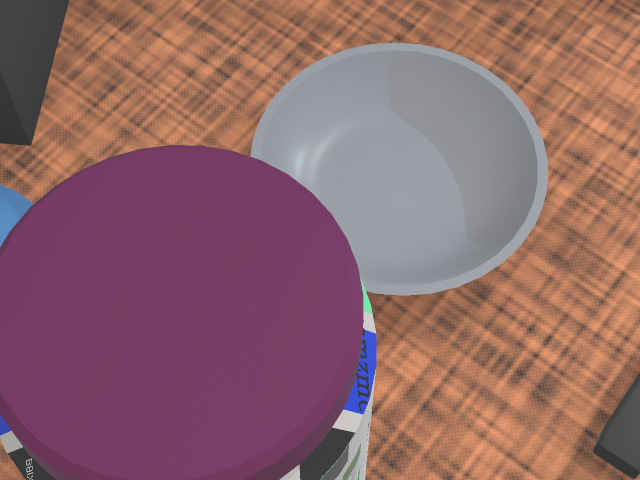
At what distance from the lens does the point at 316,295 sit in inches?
8.27

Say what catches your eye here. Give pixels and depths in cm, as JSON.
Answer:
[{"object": "bowl", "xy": [411, 161], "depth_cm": 35.7}]

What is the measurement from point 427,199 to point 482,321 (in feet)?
0.137

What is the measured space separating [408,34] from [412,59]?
2.8 centimetres

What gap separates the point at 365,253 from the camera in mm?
341

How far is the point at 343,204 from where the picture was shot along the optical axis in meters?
0.350

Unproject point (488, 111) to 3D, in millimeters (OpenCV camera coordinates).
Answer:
(52, -40, 356)

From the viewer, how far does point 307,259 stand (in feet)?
0.701

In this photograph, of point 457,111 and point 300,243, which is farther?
point 457,111

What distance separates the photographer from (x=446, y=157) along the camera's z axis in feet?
1.173

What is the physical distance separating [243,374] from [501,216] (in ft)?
0.516

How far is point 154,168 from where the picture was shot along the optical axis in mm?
223

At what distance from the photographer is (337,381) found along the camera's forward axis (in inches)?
7.98

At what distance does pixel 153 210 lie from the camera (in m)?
0.219

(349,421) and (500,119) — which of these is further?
(500,119)

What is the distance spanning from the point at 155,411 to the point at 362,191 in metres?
0.164

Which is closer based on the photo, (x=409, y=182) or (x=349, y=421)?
(x=349, y=421)

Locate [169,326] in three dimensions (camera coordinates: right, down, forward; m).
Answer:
(-0.027, 0.016, 0.207)
